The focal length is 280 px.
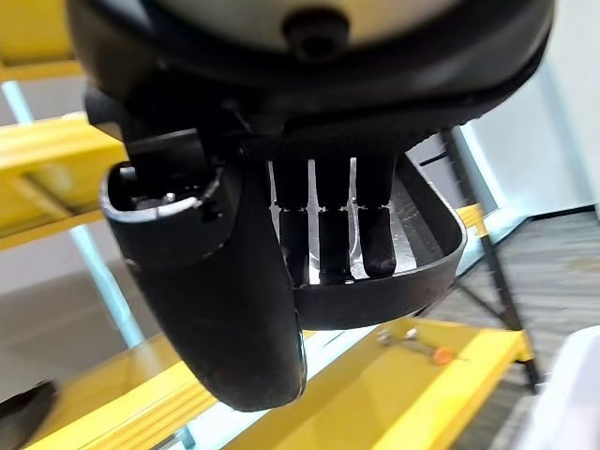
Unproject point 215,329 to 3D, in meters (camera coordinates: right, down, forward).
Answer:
(-0.021, 0.023, 0.069)

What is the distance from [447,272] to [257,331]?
0.254ft

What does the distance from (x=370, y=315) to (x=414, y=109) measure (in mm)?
73

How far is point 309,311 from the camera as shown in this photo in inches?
3.99

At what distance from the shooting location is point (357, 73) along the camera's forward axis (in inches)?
2.01

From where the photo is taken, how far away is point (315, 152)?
7.0 cm

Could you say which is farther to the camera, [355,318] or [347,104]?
[355,318]

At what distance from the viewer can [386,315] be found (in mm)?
107

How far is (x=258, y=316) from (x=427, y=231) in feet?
0.432

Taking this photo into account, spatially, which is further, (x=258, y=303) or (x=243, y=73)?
(x=258, y=303)

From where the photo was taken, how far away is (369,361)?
74.2 cm

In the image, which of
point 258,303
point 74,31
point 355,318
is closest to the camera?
point 74,31

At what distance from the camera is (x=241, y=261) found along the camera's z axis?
0.063 metres

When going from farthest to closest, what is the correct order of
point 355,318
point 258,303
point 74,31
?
1. point 355,318
2. point 258,303
3. point 74,31

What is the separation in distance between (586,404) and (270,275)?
462 millimetres

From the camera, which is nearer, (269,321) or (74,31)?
(74,31)

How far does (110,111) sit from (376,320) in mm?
102

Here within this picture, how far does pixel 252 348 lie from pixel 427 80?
0.241ft

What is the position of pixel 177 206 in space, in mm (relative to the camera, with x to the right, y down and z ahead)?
(-23, -5, 54)

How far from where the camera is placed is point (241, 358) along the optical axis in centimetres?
7.6

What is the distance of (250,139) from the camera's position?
0.063 metres

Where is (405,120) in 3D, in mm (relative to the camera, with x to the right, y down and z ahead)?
(24, -26, 64)

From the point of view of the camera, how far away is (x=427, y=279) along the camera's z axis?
0.346 ft
